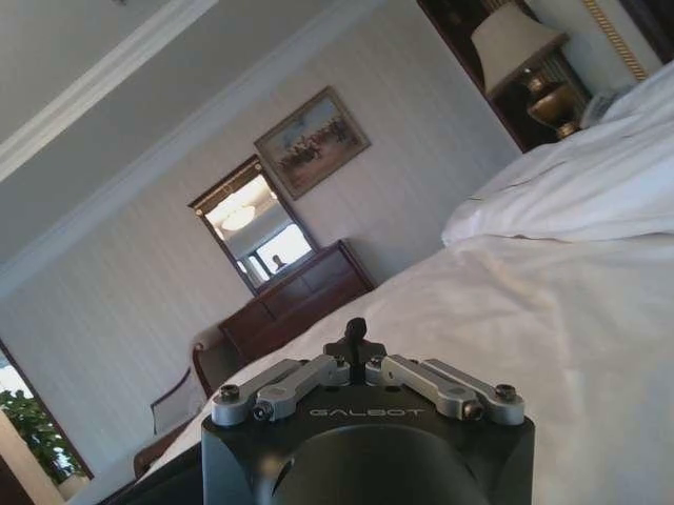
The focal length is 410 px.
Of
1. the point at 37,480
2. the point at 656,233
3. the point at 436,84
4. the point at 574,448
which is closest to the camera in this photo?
the point at 574,448

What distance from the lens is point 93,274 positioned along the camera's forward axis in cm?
375.7

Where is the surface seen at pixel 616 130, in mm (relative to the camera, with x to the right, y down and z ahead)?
(490, -216, 704)

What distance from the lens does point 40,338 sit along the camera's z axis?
12.659 ft

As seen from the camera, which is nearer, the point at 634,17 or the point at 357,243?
the point at 634,17

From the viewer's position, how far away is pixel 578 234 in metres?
0.54

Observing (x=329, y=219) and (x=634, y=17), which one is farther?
(x=329, y=219)

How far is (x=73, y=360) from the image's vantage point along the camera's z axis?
150.88 inches

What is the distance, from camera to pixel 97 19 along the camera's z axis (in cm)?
223.9

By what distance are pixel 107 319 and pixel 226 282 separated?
119.8cm

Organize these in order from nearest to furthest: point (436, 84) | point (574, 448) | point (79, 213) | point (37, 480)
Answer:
point (574, 448)
point (436, 84)
point (79, 213)
point (37, 480)

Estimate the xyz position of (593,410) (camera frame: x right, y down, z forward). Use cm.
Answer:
(15.4, 9.1, 24.2)

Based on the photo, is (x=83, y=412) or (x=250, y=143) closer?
(x=250, y=143)

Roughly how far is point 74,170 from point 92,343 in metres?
1.64

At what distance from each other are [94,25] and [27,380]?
335.4 cm

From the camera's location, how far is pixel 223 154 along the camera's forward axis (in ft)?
11.65

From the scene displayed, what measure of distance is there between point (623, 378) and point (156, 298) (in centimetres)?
388.3

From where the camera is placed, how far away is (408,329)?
65.8 cm

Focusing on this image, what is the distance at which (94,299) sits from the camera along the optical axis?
3771 millimetres

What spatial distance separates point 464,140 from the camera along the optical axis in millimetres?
3314

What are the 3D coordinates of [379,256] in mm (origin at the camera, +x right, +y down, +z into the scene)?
(398, -1, 3457)

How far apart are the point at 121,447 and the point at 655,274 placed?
4.49 m

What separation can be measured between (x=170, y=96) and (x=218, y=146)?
1.985 ft
